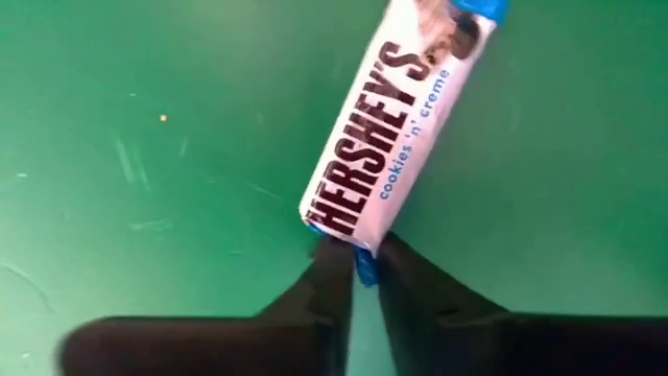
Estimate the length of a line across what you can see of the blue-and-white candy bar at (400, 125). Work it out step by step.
Real size: about 2.4 cm
Opposite edges: (346, 99), (434, 141)
Size in the image = sqrt((434 - 346)^2 + (141 - 99)^2) = 98 px
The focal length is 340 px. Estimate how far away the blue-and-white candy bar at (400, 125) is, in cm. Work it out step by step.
Depth = focal length * real size / size in the image = 340 * 2.4 / 98 = 8.3 cm
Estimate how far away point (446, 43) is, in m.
0.08
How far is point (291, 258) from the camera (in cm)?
10.2
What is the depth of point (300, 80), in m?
0.09
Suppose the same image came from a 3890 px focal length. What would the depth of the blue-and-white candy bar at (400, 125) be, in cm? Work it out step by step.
Depth = focal length * real size / size in the image = 3890 * 2.4 / 98 = 95.3 cm
